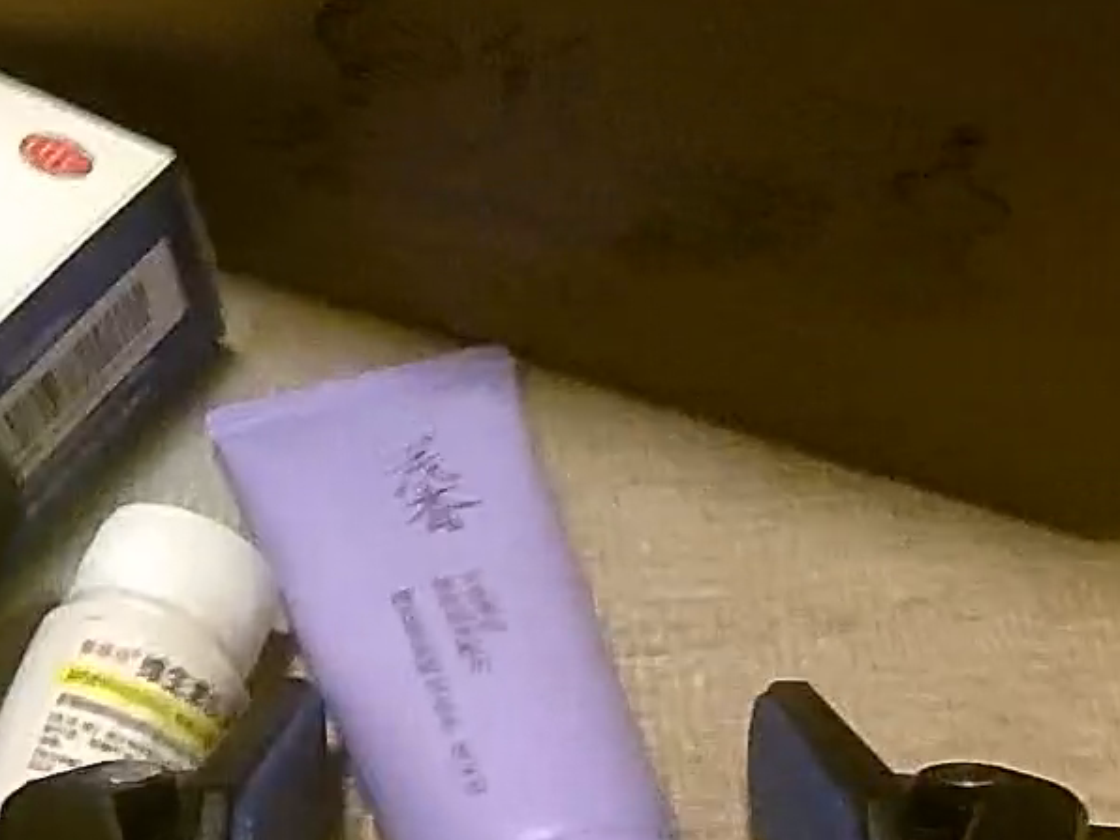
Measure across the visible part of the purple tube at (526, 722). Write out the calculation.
True size ≈ 2.6 cm
Opposite edges: (361, 783), (619, 689)
Apparent size = sqrt((619 - 361)^2 + (783 - 689)^2) = 275 px
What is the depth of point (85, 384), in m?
0.179
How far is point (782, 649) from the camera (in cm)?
18.1
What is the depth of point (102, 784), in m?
0.096
